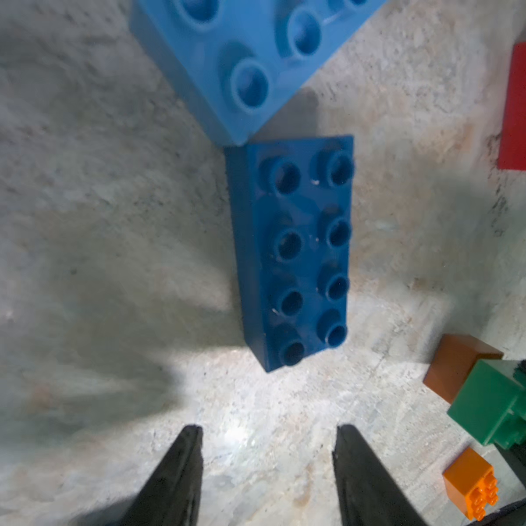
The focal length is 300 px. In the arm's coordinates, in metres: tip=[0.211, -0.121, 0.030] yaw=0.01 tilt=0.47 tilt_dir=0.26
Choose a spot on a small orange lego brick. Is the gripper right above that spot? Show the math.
Small orange lego brick: at (470, 481)
Where the gripper would land: (241, 386)
Offset right in the picture: about 0.177 m
Offset up in the picture: about -0.140 m
Picture right, in the arm's axes = (cos(yaw), sin(yaw)) = (cos(0.01), sin(0.01)) = (1.000, 0.010)
Picture up, in the arm's axes = (-sin(yaw), cos(yaw)) = (-0.010, 1.000)
Move = offset right * picture right + offset up * picture up = 0.177 * (1.000, 0.010) + (-0.140) * (-0.010, 1.000) = (0.178, -0.138) m
Goal = tip + move = (0.211, -0.121) + (0.178, -0.138) = (0.389, -0.259) m
Length of the move = sqrt(0.178^2 + (-0.138)^2) = 0.225 m
Lined up (within 0.02 m)? 0.225 >= 0.02, so no
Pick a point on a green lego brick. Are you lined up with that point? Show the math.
Green lego brick: at (499, 406)
Where the gripper would land: (241, 386)
Offset right in the picture: about 0.109 m
Offset up in the picture: about -0.020 m
Picture right, in the arm's axes = (cos(yaw), sin(yaw)) = (cos(0.01), sin(0.01)) = (1.000, 0.010)
Picture up, in the arm's axes = (-sin(yaw), cos(yaw)) = (-0.010, 1.000)
Move = offset right * picture right + offset up * picture up = 0.109 * (1.000, 0.010) + (-0.020) * (-0.010, 1.000) = (0.109, -0.019) m
Goal = tip + move = (0.211, -0.121) + (0.109, -0.019) = (0.320, -0.140) m
Length of the move = sqrt(0.109^2 + (-0.019)^2) = 0.111 m
Lined up (within 0.02 m)? 0.111 >= 0.02, so no
